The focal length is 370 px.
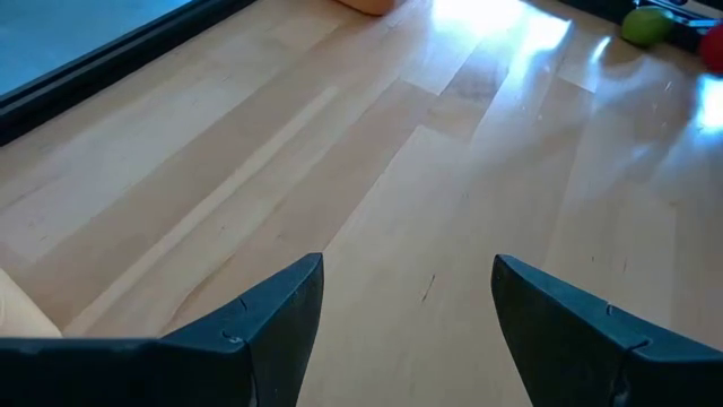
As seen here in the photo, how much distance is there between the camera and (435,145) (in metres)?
0.323

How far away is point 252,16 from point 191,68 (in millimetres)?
103

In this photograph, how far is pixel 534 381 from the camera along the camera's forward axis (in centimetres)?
8.3

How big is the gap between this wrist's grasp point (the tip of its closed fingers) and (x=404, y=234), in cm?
16.1

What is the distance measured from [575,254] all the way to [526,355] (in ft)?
0.763

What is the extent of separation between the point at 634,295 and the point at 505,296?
242 millimetres

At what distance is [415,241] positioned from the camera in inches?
10.54

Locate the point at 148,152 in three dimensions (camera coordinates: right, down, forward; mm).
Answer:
(-164, -43, 276)

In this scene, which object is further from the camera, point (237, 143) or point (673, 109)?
point (673, 109)

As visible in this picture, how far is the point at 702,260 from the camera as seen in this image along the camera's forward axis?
0.969ft

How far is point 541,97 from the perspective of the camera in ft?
1.260

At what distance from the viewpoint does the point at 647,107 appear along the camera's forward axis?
403 millimetres

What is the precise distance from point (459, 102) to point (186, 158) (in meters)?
0.252

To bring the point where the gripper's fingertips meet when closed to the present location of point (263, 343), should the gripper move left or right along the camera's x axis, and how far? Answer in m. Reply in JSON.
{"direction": "left", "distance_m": 0.030}

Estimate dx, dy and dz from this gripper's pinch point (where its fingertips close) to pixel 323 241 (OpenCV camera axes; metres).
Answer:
(-0.039, 0.004, 0.148)

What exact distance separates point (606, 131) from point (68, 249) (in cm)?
46.6

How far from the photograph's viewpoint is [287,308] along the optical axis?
81mm

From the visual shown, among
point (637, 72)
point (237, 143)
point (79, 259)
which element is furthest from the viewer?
point (637, 72)

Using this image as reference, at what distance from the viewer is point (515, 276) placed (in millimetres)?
89

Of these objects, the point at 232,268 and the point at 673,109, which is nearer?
the point at 232,268

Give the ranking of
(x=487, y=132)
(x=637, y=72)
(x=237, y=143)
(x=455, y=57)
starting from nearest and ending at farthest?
(x=237, y=143)
(x=487, y=132)
(x=455, y=57)
(x=637, y=72)

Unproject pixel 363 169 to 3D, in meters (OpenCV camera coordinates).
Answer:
(-0.001, -0.032, 0.297)

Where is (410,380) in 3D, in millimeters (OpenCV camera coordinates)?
(27, 102, 216)

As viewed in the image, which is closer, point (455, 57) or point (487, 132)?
point (487, 132)

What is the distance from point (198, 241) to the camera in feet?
0.800

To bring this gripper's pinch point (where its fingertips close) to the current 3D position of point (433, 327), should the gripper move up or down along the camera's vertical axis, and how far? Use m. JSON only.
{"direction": "down", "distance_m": 0.058}

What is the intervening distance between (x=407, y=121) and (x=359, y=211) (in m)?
0.110
